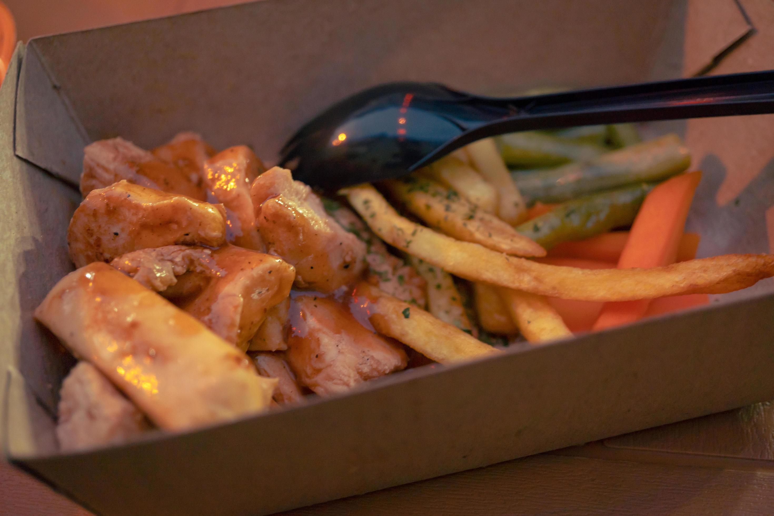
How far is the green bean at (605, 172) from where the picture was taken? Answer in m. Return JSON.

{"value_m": 0.187}

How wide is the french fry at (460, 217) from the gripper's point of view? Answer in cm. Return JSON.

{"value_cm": 1.1}

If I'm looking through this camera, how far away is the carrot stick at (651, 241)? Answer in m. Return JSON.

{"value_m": 0.164}

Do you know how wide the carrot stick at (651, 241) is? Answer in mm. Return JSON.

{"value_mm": 14}

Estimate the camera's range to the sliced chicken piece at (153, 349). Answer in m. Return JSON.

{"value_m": 0.115}

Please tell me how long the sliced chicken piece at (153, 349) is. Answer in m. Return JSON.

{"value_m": 0.046}

